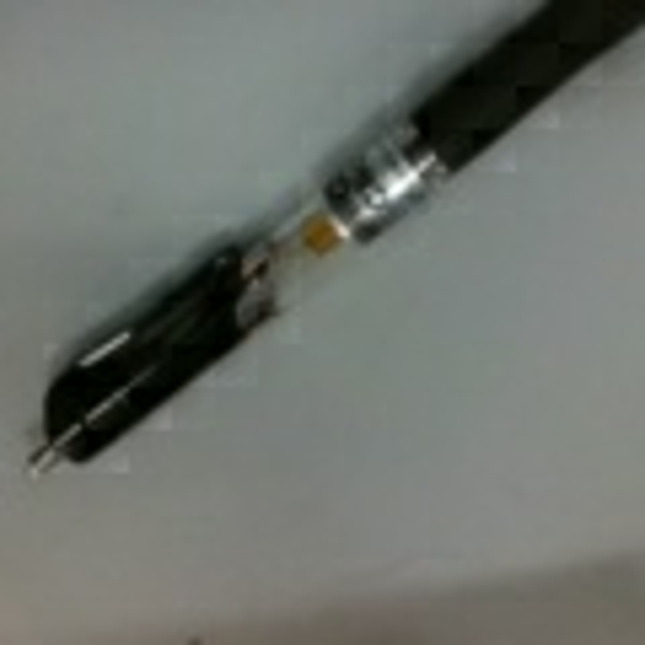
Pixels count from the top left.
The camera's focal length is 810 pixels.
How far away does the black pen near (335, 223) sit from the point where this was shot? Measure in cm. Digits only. 13.1
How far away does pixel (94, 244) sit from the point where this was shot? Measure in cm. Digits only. 14.3
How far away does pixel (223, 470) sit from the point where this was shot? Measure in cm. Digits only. 16.3
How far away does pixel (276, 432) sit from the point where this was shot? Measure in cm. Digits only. 15.9
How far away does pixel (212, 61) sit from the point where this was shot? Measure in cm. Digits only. 13.0
